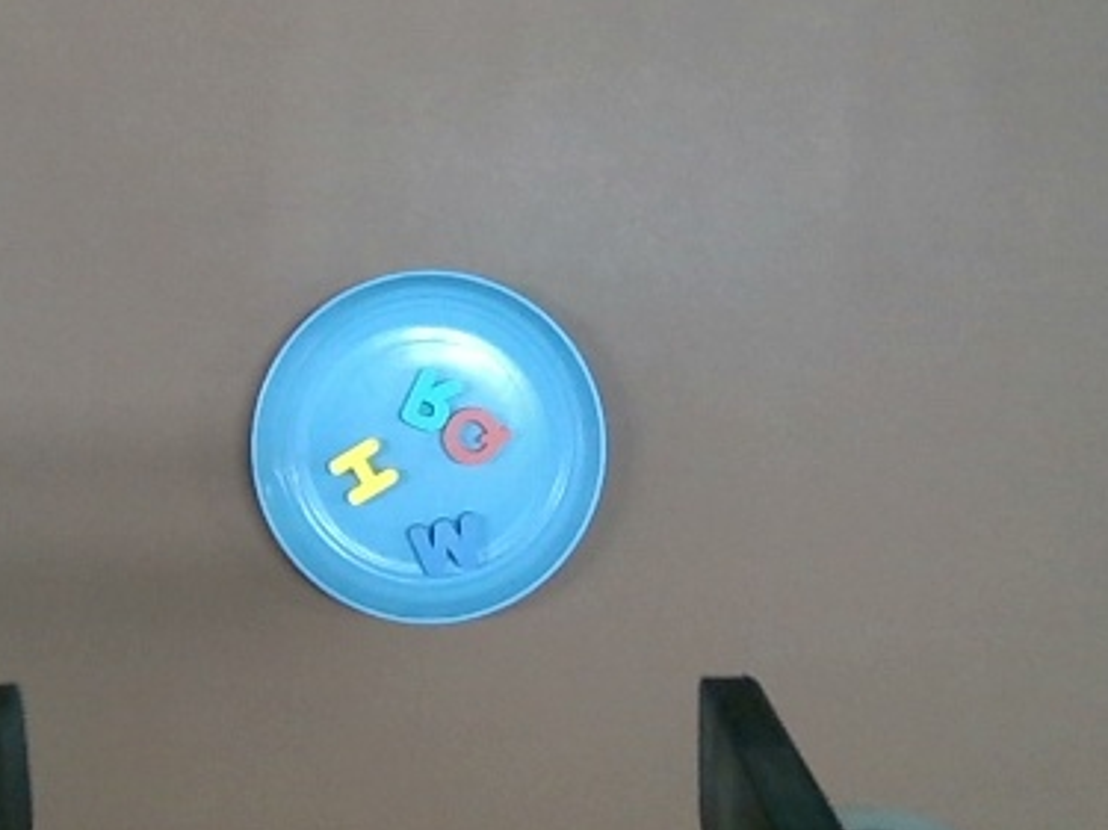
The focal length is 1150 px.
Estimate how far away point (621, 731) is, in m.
0.656
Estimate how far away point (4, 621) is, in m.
0.653
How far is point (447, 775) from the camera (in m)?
0.654
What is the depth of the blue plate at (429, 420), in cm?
64.0
